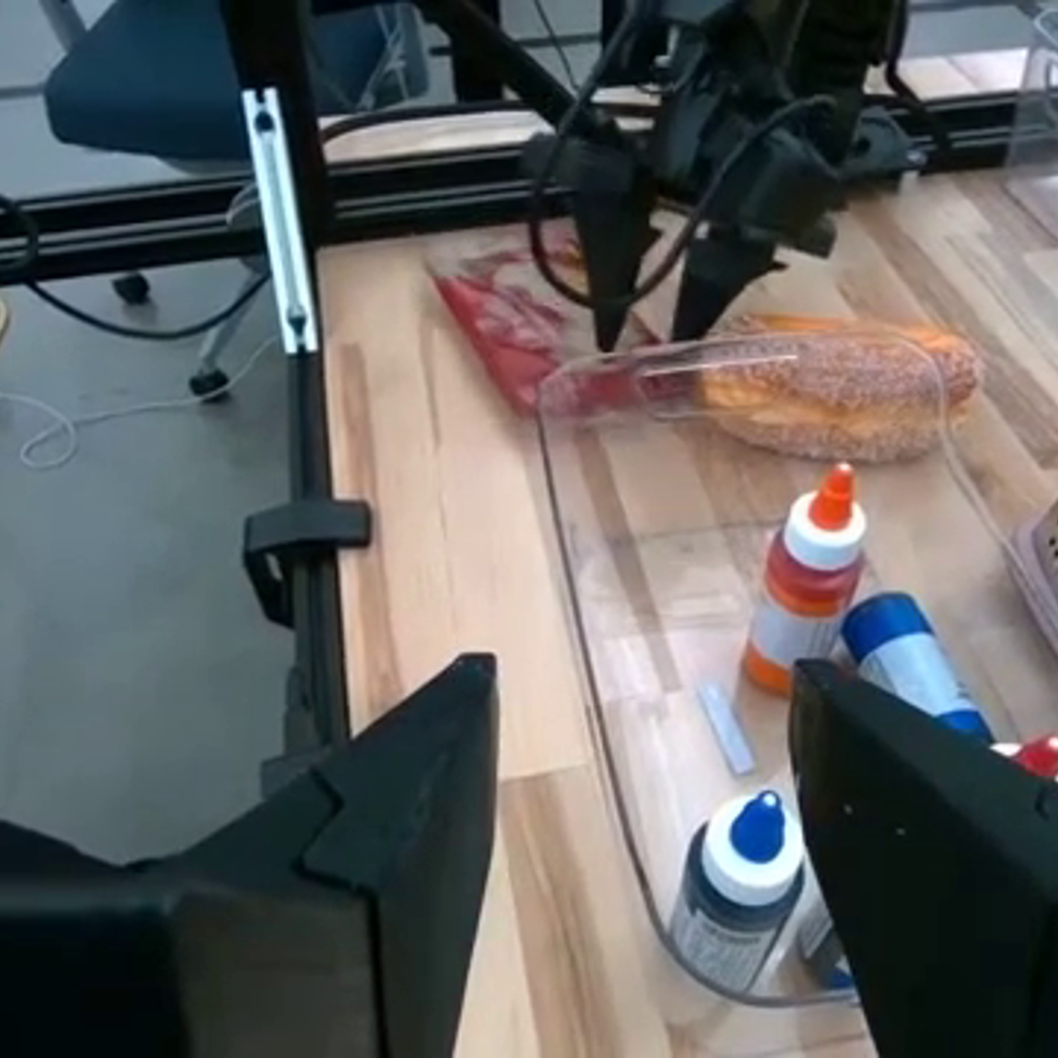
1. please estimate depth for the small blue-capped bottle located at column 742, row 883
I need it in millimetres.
263 millimetres
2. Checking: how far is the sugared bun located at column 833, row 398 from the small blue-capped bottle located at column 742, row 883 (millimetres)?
274 millimetres
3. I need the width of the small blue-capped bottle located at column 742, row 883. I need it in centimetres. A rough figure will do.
3 centimetres
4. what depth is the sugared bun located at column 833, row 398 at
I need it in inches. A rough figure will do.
18 inches
